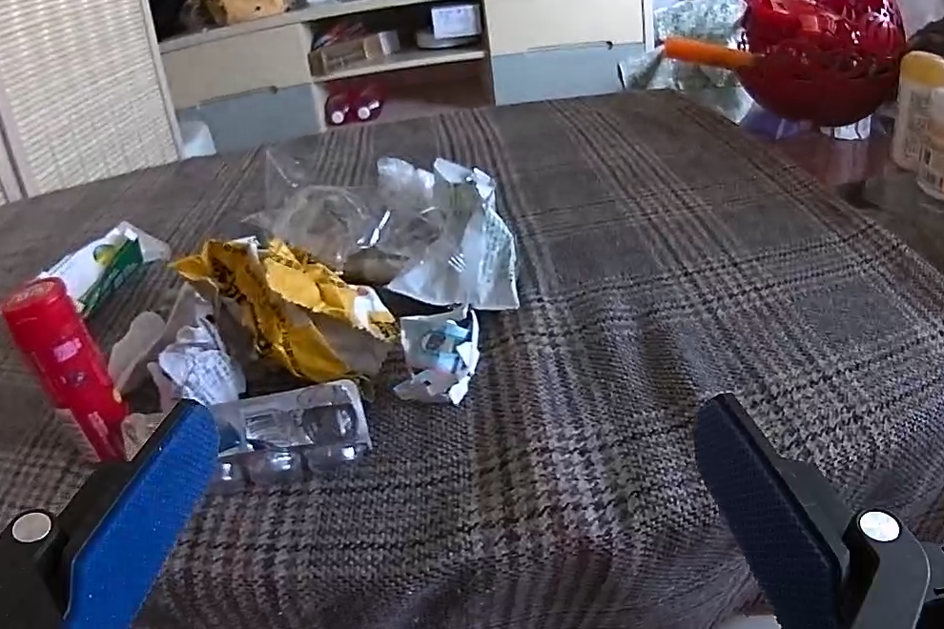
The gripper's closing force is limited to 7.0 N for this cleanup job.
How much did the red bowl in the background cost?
Can't tell from the photo.
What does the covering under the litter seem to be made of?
Woven fabric.
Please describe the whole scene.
A plaid cloth covers a broad surface, with crumpled wrappers, clear plastic packaging and a red tube gathered on the left. Two gripper fingers reach in from the bottom of the view. Behind the cloth are cabinets with open shelves, and a red bowl and some bottles sit off to the right.
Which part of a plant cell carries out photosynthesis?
The chloroplast.
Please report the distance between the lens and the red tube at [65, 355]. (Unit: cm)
That's 20.4 cm.
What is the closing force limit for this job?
The closing force is limited to 7.0 N.
